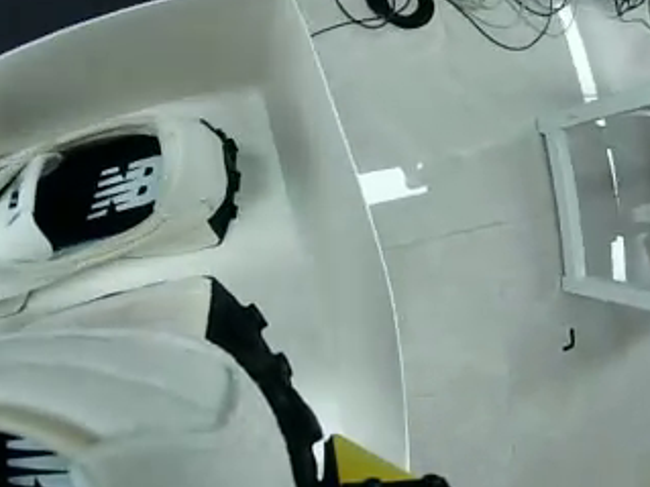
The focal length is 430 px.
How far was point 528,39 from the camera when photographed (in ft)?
3.954

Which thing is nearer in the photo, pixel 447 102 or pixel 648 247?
pixel 447 102

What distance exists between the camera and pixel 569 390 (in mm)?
1288

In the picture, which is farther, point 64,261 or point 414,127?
point 414,127

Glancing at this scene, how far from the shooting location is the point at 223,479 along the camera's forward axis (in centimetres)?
6.8

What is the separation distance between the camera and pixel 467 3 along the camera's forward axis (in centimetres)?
116.1

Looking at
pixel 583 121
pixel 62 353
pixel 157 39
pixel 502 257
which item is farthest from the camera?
pixel 502 257

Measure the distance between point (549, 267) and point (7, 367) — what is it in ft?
4.631

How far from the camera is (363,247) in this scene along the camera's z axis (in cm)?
18.3

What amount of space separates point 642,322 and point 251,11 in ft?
5.922

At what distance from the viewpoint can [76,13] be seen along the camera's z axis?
27.4 centimetres

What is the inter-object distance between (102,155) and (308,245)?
0.151m

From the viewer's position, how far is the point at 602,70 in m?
1.272

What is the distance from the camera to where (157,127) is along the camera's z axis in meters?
0.182

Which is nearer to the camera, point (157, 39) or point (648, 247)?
point (157, 39)

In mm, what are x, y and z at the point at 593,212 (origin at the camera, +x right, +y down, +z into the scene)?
(896, -122, 1228)

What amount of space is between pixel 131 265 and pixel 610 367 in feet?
5.491

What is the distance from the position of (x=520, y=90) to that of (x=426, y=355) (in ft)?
2.855

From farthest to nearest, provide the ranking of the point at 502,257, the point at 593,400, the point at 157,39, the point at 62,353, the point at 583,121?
the point at 593,400, the point at 502,257, the point at 583,121, the point at 157,39, the point at 62,353

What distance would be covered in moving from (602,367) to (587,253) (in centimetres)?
46.6

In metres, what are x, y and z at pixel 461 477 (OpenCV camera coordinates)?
(0.471, 0.761, 1.223)

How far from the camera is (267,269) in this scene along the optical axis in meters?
0.302

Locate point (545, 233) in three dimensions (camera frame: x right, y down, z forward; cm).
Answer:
(69.6, -4.6, 123.4)
